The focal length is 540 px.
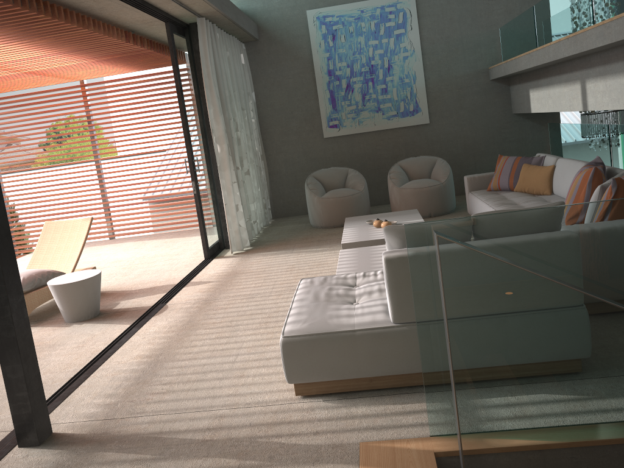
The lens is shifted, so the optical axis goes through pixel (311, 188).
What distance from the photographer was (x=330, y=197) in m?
7.53

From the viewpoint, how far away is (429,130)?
871cm

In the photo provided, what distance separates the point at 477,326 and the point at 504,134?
6.85 metres

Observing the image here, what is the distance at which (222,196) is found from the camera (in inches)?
263

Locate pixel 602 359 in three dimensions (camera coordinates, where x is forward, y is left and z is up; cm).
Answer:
(231, -124, -73)

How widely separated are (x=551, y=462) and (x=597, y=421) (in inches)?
11.1

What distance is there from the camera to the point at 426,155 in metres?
8.03

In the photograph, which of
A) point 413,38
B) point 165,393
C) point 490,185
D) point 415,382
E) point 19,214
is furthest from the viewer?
point 19,214

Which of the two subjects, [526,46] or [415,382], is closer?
[415,382]

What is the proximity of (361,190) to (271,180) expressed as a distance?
1.93 meters

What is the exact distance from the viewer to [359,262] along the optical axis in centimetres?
458

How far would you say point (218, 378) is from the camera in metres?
3.32

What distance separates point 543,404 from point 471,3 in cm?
731

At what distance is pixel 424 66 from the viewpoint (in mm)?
8586

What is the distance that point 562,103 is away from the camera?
638 cm

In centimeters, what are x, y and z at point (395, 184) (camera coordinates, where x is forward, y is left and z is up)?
(755, -118, 6)

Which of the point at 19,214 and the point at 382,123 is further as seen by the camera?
the point at 19,214

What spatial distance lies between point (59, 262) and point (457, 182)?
5.97m

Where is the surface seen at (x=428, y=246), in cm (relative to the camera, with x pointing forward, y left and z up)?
(231, -50, -25)

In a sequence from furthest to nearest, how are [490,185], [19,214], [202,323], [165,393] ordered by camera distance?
[19,214] > [490,185] > [202,323] > [165,393]

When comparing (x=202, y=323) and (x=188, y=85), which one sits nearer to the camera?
(x=202, y=323)

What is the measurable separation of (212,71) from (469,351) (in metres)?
5.23

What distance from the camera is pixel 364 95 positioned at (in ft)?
28.6
